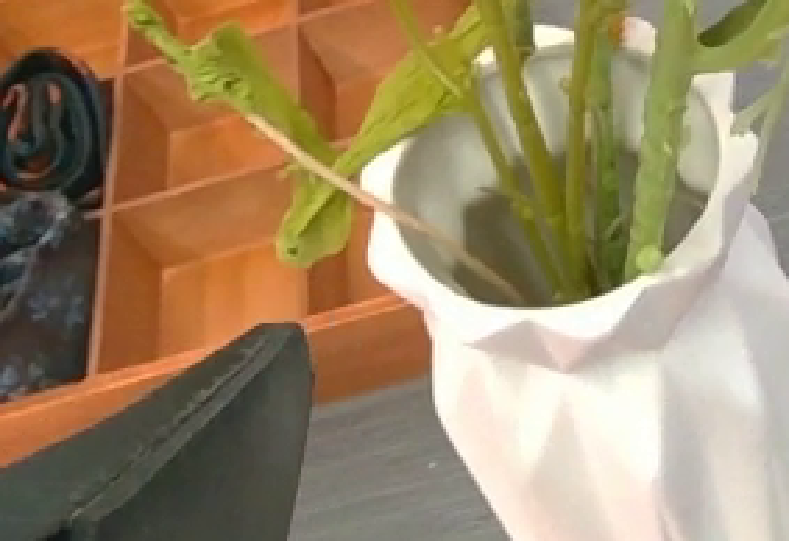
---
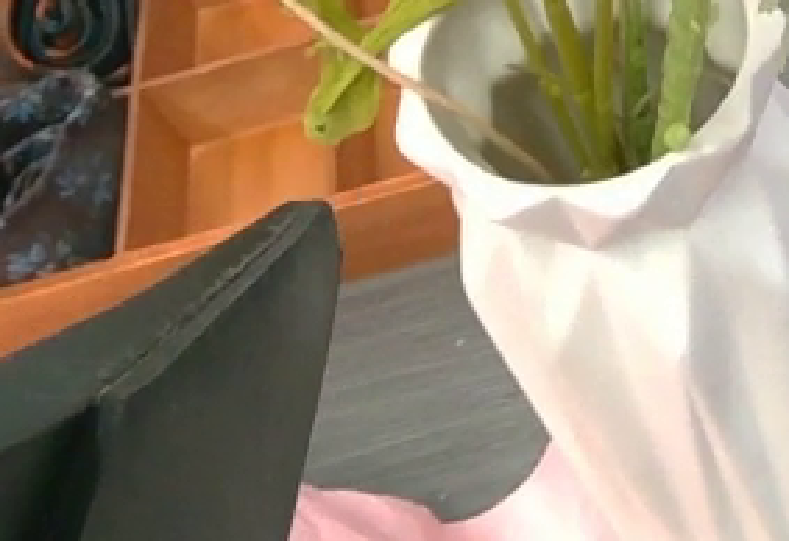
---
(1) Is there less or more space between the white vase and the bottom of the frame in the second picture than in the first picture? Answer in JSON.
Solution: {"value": "more"}
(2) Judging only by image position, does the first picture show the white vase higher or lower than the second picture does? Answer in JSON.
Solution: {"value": "lower"}
